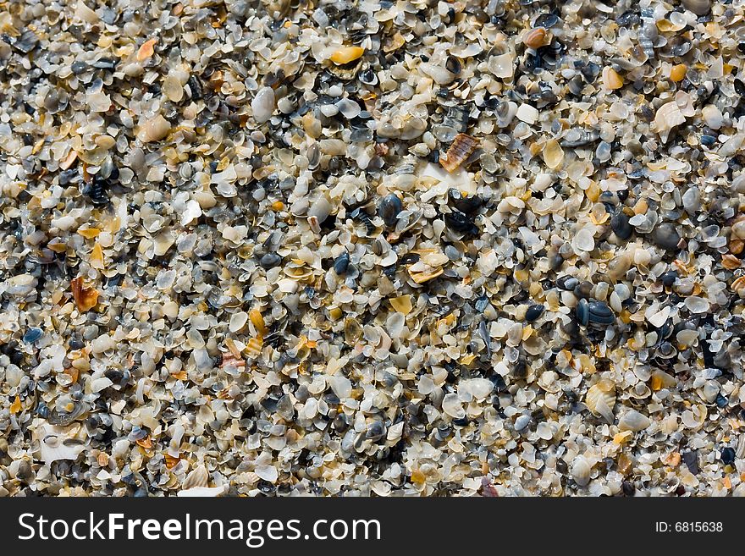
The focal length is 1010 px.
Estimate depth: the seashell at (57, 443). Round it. 33cm
